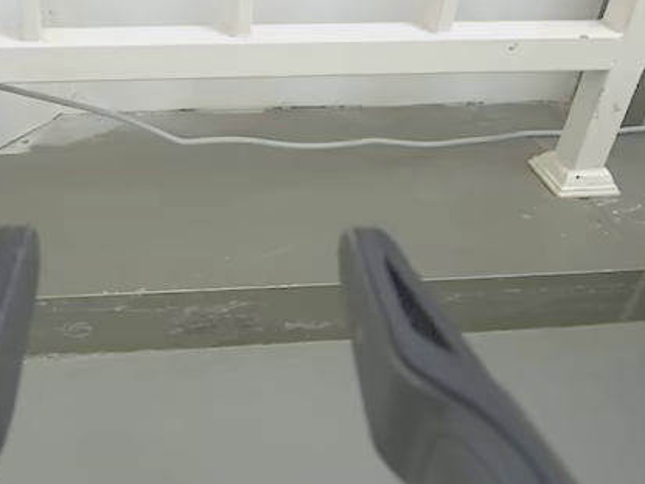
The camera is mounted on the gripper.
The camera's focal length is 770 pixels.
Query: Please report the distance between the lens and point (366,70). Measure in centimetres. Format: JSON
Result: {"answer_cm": 72.1}
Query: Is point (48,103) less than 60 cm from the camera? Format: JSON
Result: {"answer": false}
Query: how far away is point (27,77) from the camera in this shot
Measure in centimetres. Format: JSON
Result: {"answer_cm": 63.9}
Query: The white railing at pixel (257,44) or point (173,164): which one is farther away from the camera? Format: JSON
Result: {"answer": "point (173,164)"}
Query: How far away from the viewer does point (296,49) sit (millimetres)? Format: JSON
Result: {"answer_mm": 691}
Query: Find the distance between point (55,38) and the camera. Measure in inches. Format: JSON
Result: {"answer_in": 25.2}
